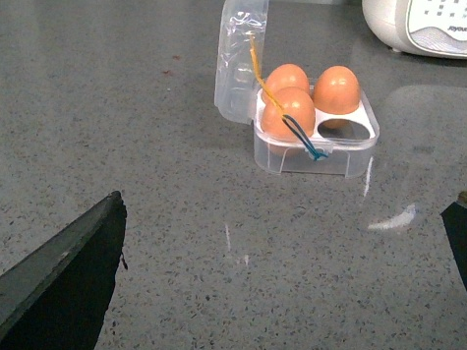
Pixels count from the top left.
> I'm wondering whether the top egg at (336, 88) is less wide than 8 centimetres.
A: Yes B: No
A
